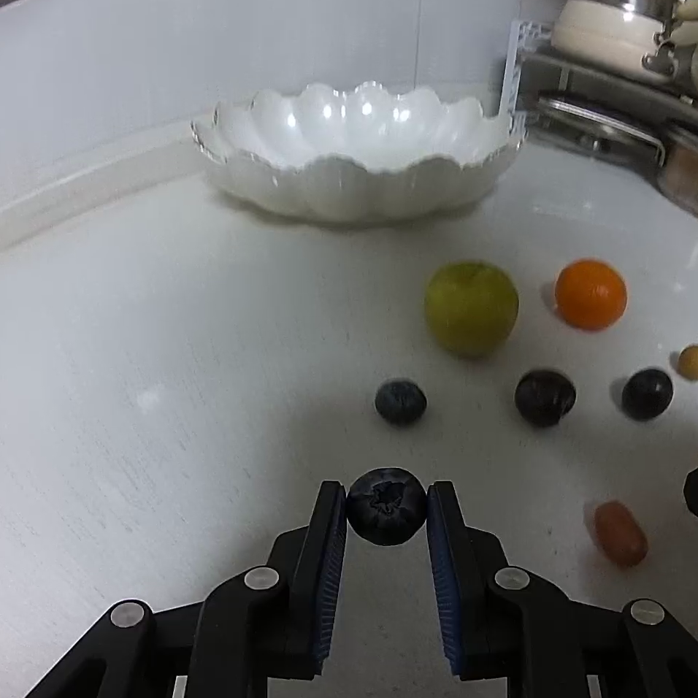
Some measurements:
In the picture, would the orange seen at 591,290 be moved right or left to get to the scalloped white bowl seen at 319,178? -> left
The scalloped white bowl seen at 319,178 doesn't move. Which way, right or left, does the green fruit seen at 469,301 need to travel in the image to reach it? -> left
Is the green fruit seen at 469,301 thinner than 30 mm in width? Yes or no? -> no
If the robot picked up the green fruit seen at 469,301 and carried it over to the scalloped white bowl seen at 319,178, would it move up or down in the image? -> up
